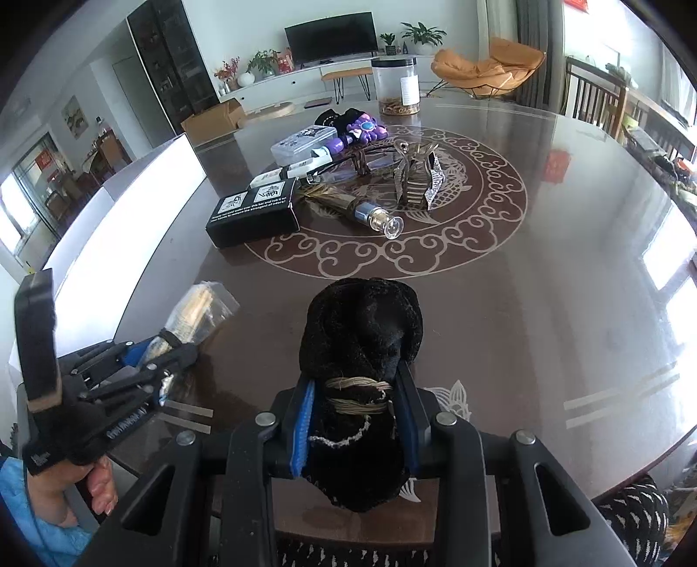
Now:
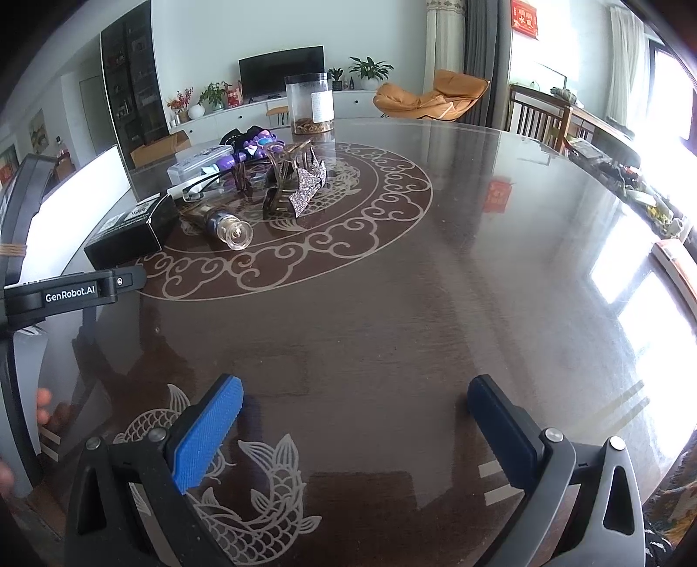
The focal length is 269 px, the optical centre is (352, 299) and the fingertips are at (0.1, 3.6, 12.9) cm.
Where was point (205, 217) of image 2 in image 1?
[348, 205]
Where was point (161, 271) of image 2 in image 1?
[310, 252]
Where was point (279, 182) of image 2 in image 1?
[405, 175]
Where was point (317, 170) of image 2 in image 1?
[436, 167]
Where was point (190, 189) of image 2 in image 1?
[313, 172]
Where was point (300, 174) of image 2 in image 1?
[431, 175]
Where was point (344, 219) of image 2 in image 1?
[467, 215]
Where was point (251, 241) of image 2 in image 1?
[401, 231]
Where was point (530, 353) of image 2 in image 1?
[580, 333]
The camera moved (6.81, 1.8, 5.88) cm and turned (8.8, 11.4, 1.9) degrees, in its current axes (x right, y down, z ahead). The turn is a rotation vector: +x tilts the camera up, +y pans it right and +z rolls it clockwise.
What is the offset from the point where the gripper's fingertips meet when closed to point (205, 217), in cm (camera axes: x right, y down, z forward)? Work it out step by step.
In image 1: (348, 205)
Lens distortion: too large to triangulate
Depth ≈ 20.1 cm
Right of the camera ≈ -12.8 cm
Down from the camera ≈ -7.2 cm
From the fingertips = (right, down, depth) - fingertips = (-12.8, -7.2, 20.1) - (0.1, 3.6, 12.9) = (-12.9, -10.8, 7.2) cm
Between the fingers? no
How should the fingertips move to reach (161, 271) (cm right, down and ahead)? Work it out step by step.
In image 1: (310, 252)
Lens distortion: too large to triangulate
Depth ≈ 18.0 cm
Right of the camera ≈ -15.7 cm
Down from the camera ≈ -2.3 cm
From the fingertips = (right, down, depth) - fingertips = (-15.7, -2.3, 18.0) - (0.1, 3.6, 12.9) = (-15.8, -5.9, 5.1) cm
Between the fingers? no
